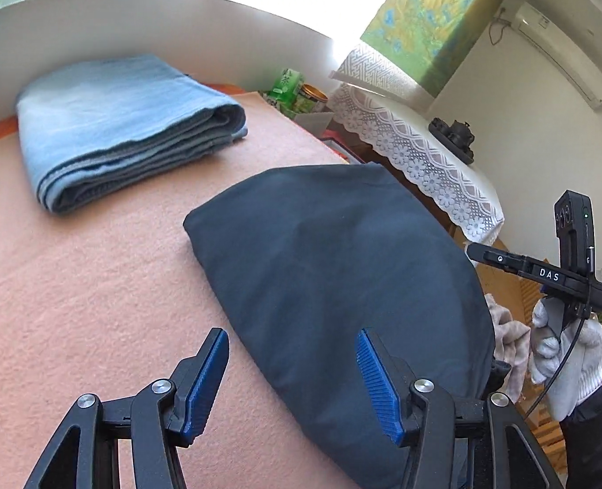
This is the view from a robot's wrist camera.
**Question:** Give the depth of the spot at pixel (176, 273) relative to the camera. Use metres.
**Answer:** about 0.175 meters

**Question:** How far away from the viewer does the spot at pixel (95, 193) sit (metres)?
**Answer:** about 0.176 meters

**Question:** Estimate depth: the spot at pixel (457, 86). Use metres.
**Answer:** about 1.471 meters

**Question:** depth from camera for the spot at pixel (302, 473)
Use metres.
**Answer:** about 0.120 meters

